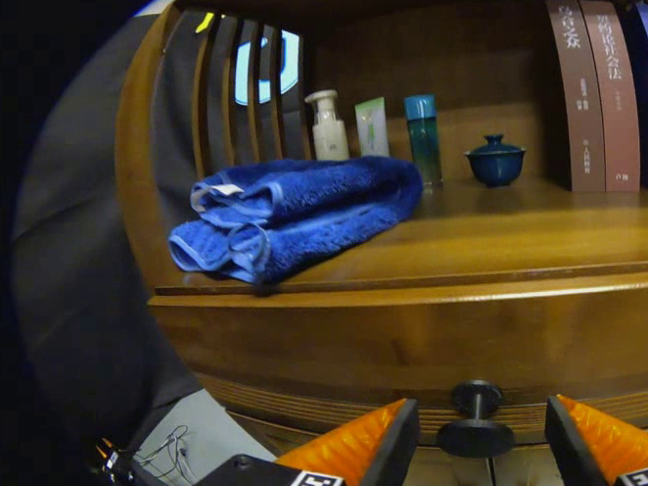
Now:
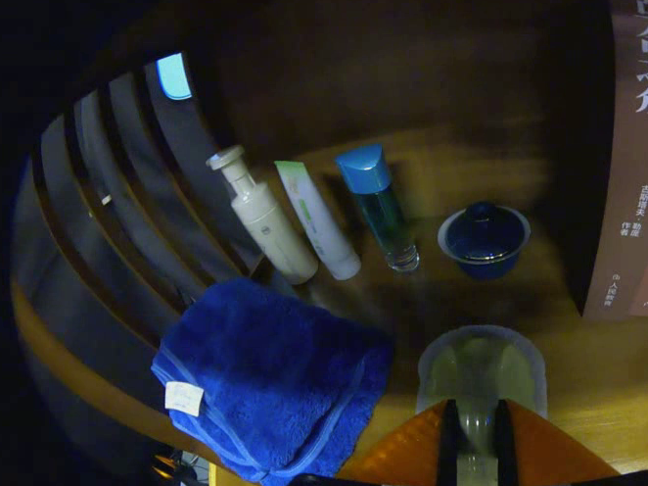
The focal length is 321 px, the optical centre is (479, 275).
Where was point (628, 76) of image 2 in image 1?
[560, 36]
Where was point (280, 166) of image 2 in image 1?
[358, 107]
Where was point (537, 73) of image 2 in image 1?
[528, 77]
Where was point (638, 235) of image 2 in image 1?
[589, 108]
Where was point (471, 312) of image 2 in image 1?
[485, 195]
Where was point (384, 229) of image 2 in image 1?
[426, 150]
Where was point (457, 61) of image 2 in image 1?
[481, 69]
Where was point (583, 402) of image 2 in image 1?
[584, 212]
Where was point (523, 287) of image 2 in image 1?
[524, 188]
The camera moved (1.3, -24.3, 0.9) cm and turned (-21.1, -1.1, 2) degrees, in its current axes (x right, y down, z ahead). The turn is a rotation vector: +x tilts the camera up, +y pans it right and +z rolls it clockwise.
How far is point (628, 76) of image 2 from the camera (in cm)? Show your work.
Same point in image 1: (560, 36)
Lens distortion: too large to triangulate
Estimated depth ≈ 9.7 cm
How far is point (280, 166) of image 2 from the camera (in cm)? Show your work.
Same point in image 1: (358, 107)
Lens distortion: too large to triangulate
Estimated depth ≈ 22.5 cm
